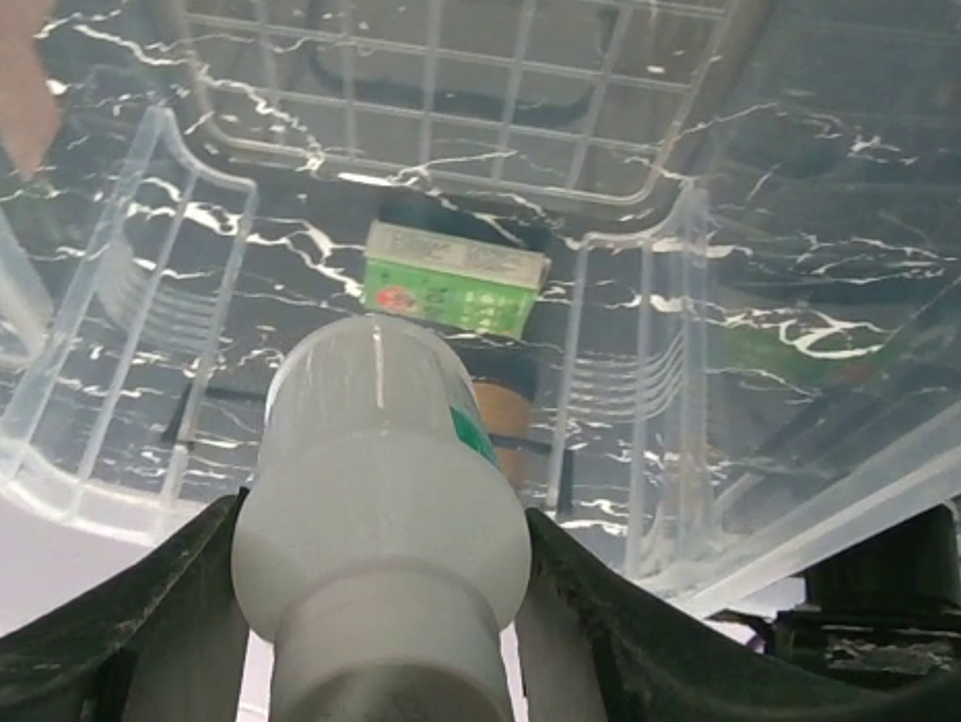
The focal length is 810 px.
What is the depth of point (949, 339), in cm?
27.6
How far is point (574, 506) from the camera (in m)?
0.50
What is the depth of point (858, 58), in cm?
18.4
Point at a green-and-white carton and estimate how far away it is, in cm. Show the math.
Location: (456, 277)
Edge pixels: (366, 263), (537, 299)
Size in pixels = √((537 − 366)² + (299 − 263)²) = 175 px
Actual size ≈ 5.7 cm
Depth = focal length × actual size / size in pixels = 810 × 5.7 / 175 = 26.4 cm
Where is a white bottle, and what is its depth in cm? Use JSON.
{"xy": [380, 566], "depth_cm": 10.6}
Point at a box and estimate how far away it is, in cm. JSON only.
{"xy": [100, 390], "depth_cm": 46.3}
